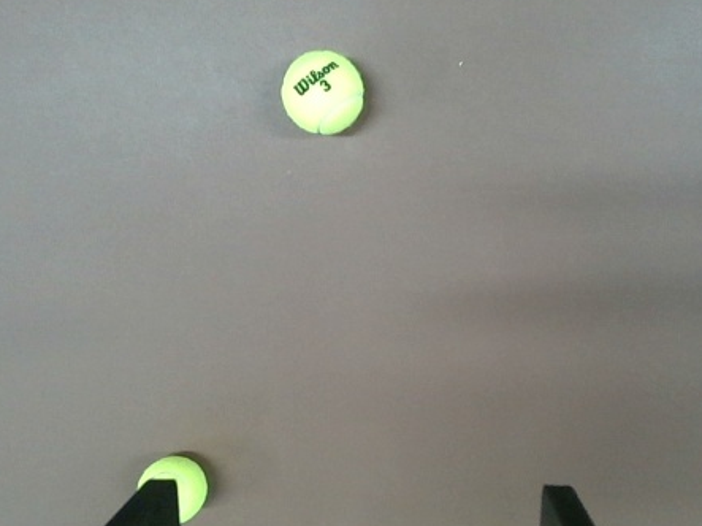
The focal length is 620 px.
The real-world distance between the spot at pixel <152, 127> and the spot at pixel <300, 194> is approximately 14.7 centimeters.
The estimated depth of the spot at pixel <599, 26> from the camera is 52.9 centimeters.
The spot at pixel <300, 194> is at a depth of 58.5 centimeters.
Along the camera's viewing axis, the spot at pixel <152, 127> is 58.2 centimeters out.
In camera coordinates, the spot at pixel <344, 377> has a depth of 62.1 centimeters.
The segment joining the spot at pixel <344, 377> and the spot at pixel <273, 293> has a length of 11.1 centimeters.
